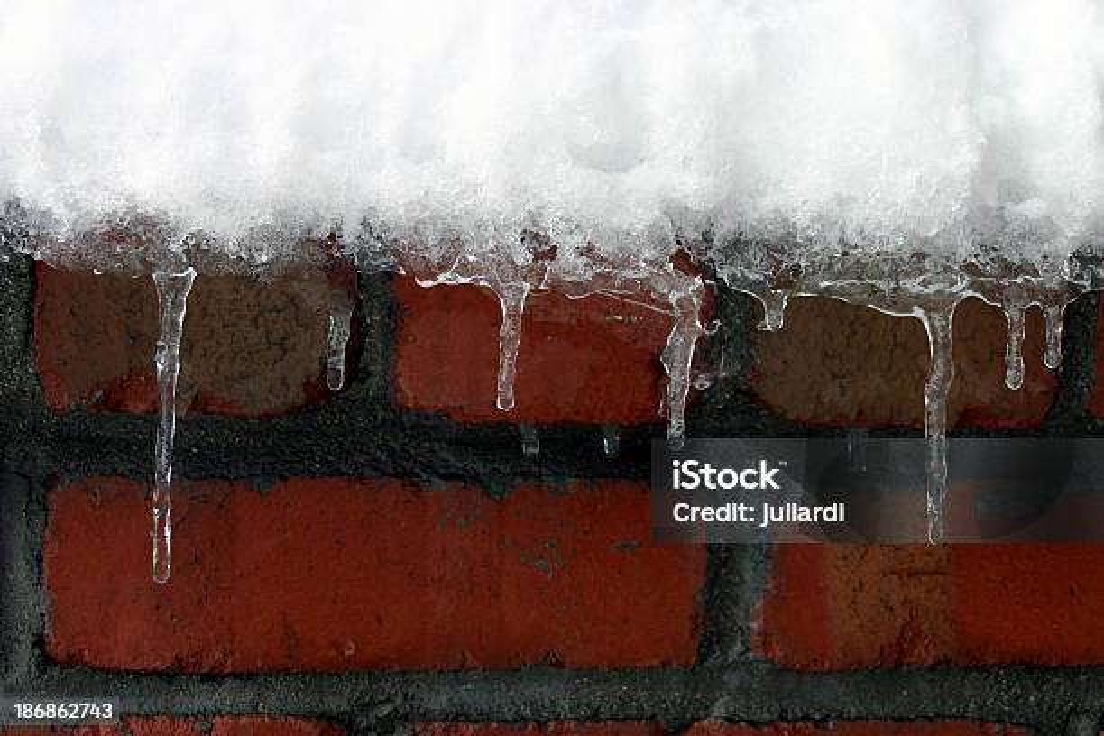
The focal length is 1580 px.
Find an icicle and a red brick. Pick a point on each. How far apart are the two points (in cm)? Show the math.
Icicle: at (168, 410), depth ≈ 48.5 cm
Red brick: at (365, 576), depth ≈ 50.0 cm
Offset in the image plane ≈ 7.9 cm
Depth offset = 50.0 − 48.5 = 1.5 cm
Total distance = √(offset in the image plane² + depth offset²) = √(7.9² + 1.5²) = 8.0 cm
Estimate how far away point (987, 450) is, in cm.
49.7
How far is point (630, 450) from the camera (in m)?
0.49
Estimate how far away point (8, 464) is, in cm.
50.0
